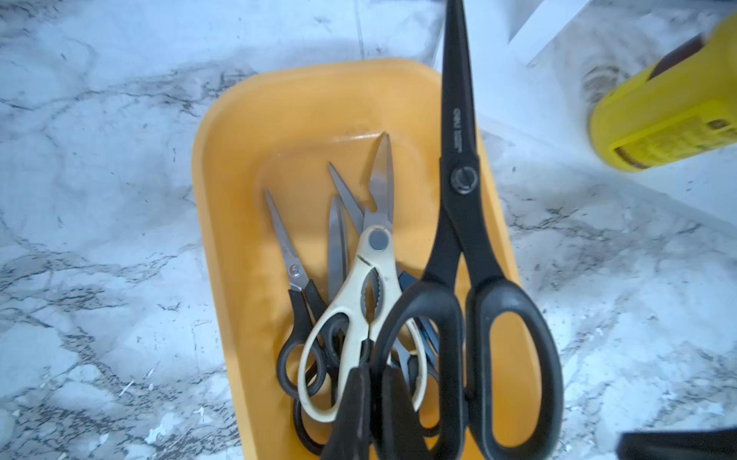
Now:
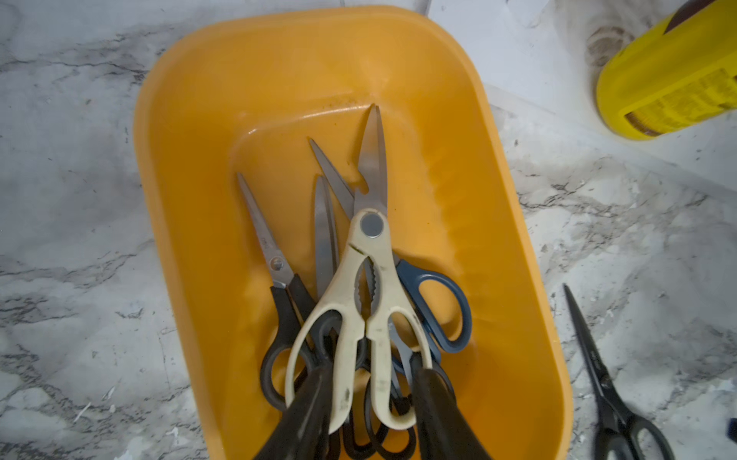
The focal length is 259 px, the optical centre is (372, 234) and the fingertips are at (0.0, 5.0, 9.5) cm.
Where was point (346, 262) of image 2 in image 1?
[355, 271]
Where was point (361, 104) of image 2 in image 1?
[374, 132]
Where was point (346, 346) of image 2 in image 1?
[352, 345]
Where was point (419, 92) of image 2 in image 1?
[425, 125]
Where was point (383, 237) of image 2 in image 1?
[388, 251]
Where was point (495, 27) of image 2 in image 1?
[497, 65]
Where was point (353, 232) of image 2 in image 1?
[361, 245]
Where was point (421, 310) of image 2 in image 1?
[420, 318]
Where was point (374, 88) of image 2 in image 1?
[386, 120]
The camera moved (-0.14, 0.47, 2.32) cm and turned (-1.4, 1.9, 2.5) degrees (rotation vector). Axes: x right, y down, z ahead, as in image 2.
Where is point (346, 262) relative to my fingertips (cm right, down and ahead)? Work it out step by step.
Same point in image 1: (355, 271)
Lens distortion: small
Without the rotation = (355, 271) rotated by (1.4, -1.9, -2.5) degrees = (348, 266)
Disparity in y = 266 - 262 = 4 px, too small to triangulate
Depth: about 15.9 cm
Right of the camera: about -1.5 cm
Down from the camera: about 1.6 cm
From the fingertips = (right, down, depth) - fingertips = (-1.5, 1.6, 15.9) - (0.0, 5.0, 9.5) = (-1.5, -3.4, 6.4) cm
Would closing now pinch that exact spot? no
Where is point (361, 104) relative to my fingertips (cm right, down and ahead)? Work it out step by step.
Same point in image 1: (374, 132)
Lens distortion: small
Without the rotation = (374, 132) rotated by (1.4, -1.9, -2.5) degrees = (361, 125)
Disparity in y = 125 - 104 = 21 px
Pixels from centre = 125 - 234 = -109 px
Depth = (focal length * move down - pixels from centre * move ahead) / disparity = (259 * 0.47 - (-109) * 2.32) / 21 = (121.73 - (-252.88)) / 21 = 374.61 / 21 = 17.8 cm
Right of the camera: about -0.7 cm
Down from the camera: about -8.4 cm
From the fingertips = (right, down, depth) - fingertips = (-0.7, -8.4, 17.8) - (0.0, 5.0, 9.5) = (-0.7, -13.4, 8.3) cm
Would closing now pinch that exact spot? no
